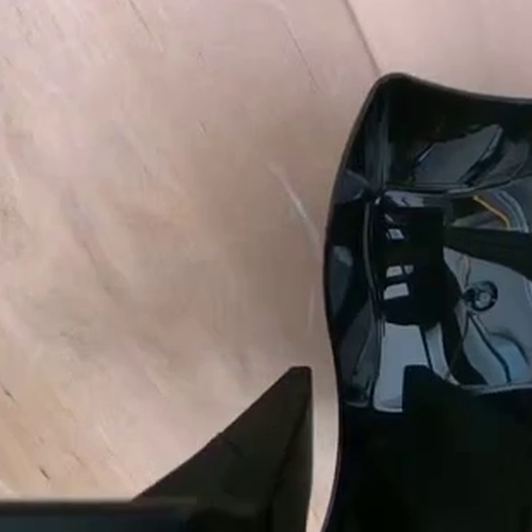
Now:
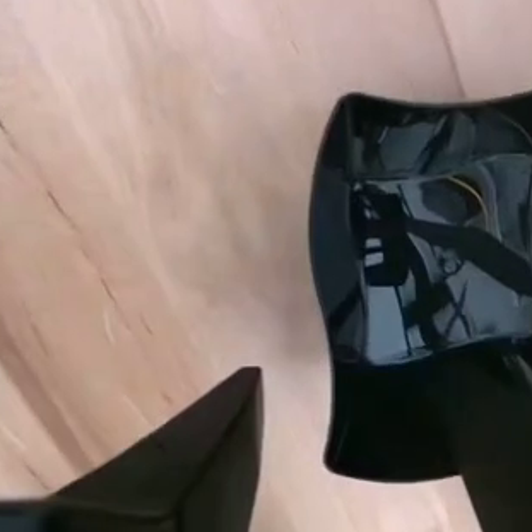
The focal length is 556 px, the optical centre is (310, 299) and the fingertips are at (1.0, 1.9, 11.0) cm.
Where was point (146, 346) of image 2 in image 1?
[7, 413]
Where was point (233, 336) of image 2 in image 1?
[121, 394]
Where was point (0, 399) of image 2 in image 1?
out of view
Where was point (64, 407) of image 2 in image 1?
out of view
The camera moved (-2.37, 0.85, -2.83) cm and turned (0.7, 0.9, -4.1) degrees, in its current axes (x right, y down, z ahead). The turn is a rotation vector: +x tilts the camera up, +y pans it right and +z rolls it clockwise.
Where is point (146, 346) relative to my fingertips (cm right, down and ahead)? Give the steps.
In image 1: (7, 413)
Lens distortion: small
With the camera's turn undone = (7, 413) rotated by (-0.7, -0.9, 4.1) degrees = (-13, 399)
Disparity in x = -13 − 146 = -159 px
Pixels from centre = -13 − 310 = -323 px
Depth = (focal length × move right − pixels from centre × move ahead) ÷ disparity = (556 × (-2.37) − (-323) × (-2.83)) ÷ (-159) = (-1317.72 − 914.09) ÷ (-159) = -2231.81 ÷ (-159) = 14.0 cm
Right of the camera = (x − centre x) × depth ÷ focal length = (146 − 310) × 14.0 ÷ 556 = -4.1 cm
Down from the camera = (y − centre y) × depth ÷ focal length = (346 − 299) × 14.0 ÷ 556 = 1.2 cm
Offset = (right, down, depth) − fingertips = (-4.1, 1.2, 14.0) − (1.0, 1.9, 11.0) = (-5.1, -0.7, 3.0) cm
Between the fingers? no
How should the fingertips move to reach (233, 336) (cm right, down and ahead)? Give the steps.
In image 1: (121, 394)
Lens distortion: small
With the camera's turn undone = (121, 394) rotated by (-0.7, -0.9, 4.1) degrees = (104, 387)
Disparity in x = 104 − 233 = -129 px
Pixels from centre = 104 − 310 = -206 px
Depth = (focal length × move right − pixels from centre × move ahead) ÷ disparity = (556 × (-2.37) − (-206) × (-2.83)) ÷ (-129) = (-1317.72 − 582.98) ÷ (-129) = -1900.7 ÷ (-129) = 14.7 cm
Right of the camera = (x − centre x) × depth ÷ focal length = (233 − 310) × 14.7 ÷ 556 = -2.0 cm
Down from the camera = (y − centre y) × depth ÷ focal length = (336 − 299) × 14.7 ÷ 556 = 1.0 cm
Offset = (right, down, depth) − fingertips = (-2.0, 1.0, 14.7) − (1.0, 1.9, 11.0) = (-3.0, -0.9, 3.7) cm
Between the fingers? no
